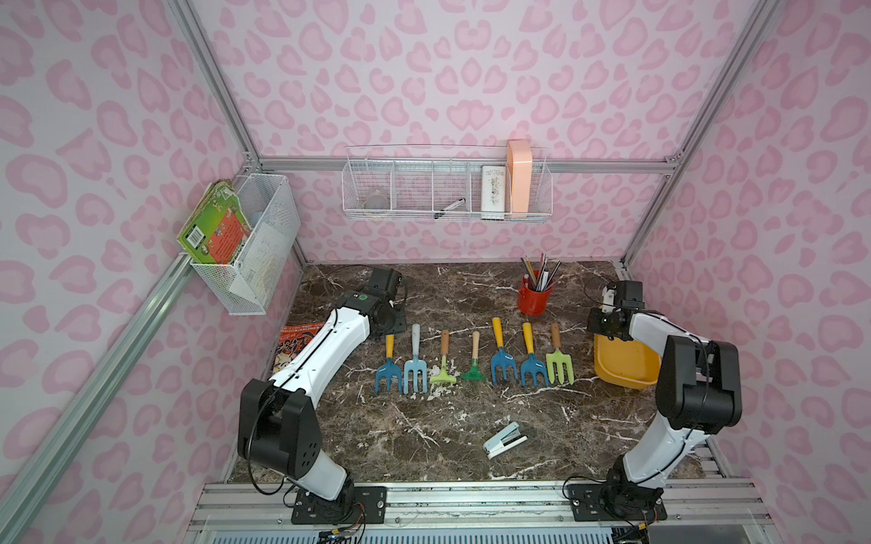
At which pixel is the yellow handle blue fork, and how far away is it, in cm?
(501, 358), 97.9 cm
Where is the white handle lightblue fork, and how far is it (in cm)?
(415, 365), 97.2 cm
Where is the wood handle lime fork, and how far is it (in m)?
(558, 357), 0.985 m
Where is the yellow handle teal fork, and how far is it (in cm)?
(387, 369), 96.4 cm
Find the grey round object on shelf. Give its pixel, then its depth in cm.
(375, 201), 97.9 cm
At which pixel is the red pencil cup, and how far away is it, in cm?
(531, 302), 105.0 cm
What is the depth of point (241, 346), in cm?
92.8
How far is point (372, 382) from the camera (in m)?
0.94
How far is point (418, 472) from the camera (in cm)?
79.7
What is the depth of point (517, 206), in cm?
90.9
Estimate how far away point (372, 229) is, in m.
1.17
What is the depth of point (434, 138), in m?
0.94
